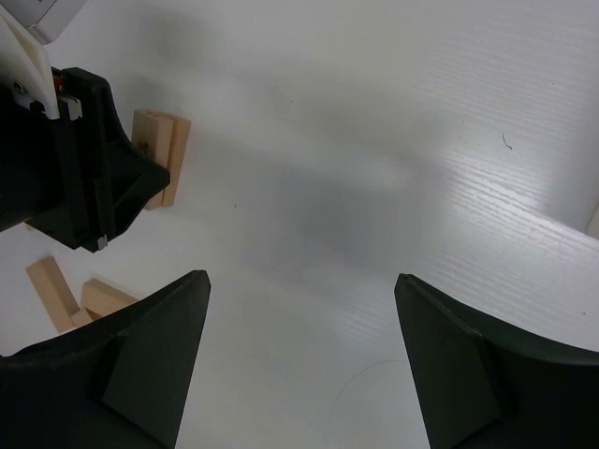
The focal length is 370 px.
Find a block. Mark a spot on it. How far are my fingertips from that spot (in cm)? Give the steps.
Where the fingertips would meet: at (299, 282), depth ≈ 14.9 cm
Block: at (44, 273), depth ≈ 36.1 cm
Forward = object depth - fingertip depth = 36.1 - 14.9 = 21.2 cm
Right of the fingertips ≈ -25.7 cm
Down from the fingertips ≈ 2.3 cm
Straight-line distance = √(forward² + right² + down²) = √(21.2² + (-25.7)² + 2.3²) = 33.4 cm
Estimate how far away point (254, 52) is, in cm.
27.5
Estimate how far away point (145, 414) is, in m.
0.09
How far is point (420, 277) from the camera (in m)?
0.27
